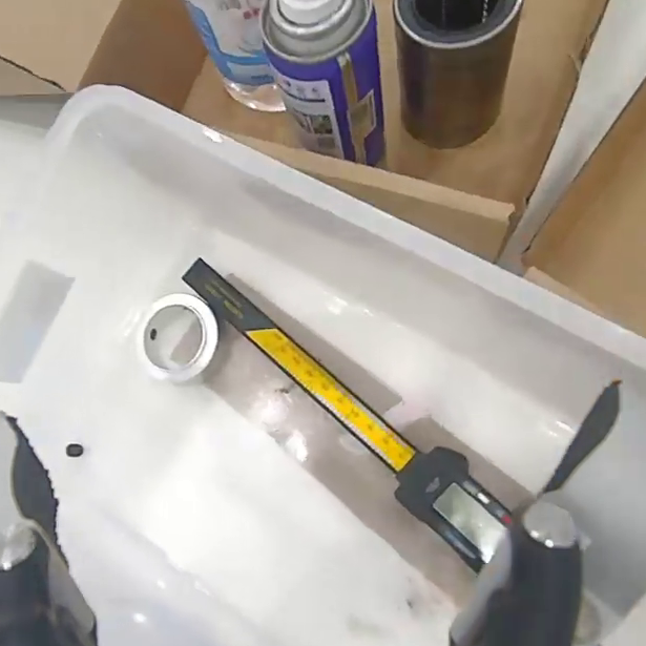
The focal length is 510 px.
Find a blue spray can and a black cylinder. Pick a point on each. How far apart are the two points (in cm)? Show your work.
Blue spray can: at (321, 57), depth ≈ 18.1 cm
Black cylinder: at (459, 47), depth ≈ 19.1 cm
Gap across the image ≈ 5.6 cm
Depth gap = 19.1 − 18.1 = 1.0 cm
Total distance = √(gap across the image² + depth gap²) = √(5.6² + 1.0²) = 5.7 cm
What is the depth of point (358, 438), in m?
0.245
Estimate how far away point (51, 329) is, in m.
0.249
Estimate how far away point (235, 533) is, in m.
0.265
